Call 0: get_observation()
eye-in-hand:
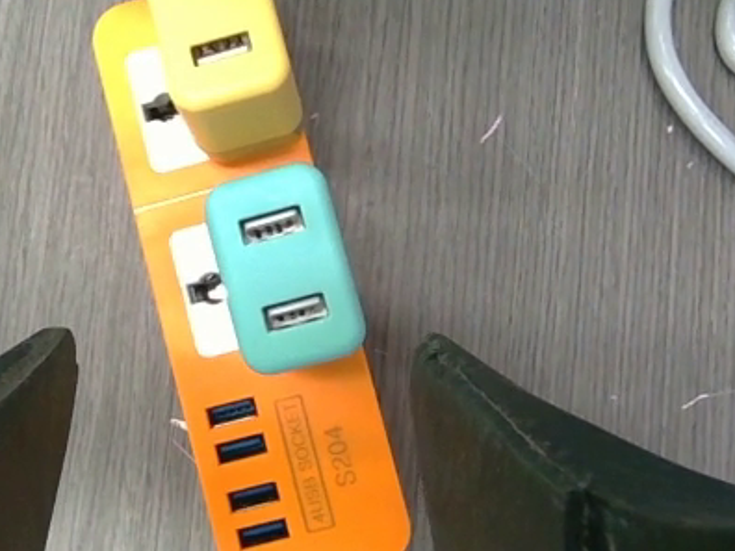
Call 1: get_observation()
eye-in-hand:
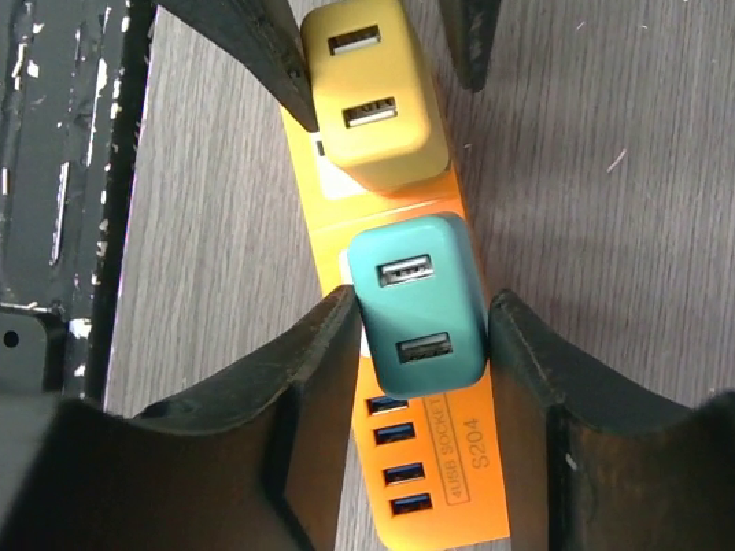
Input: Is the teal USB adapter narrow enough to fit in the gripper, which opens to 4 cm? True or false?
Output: true
